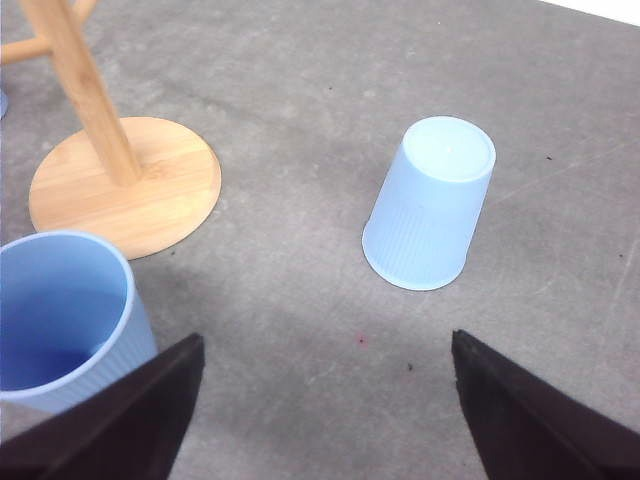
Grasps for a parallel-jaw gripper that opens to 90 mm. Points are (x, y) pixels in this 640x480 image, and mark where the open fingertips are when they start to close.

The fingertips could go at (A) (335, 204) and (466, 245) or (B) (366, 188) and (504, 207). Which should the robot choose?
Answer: B

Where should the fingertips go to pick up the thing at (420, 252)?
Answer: [[373, 170], [497, 211]]

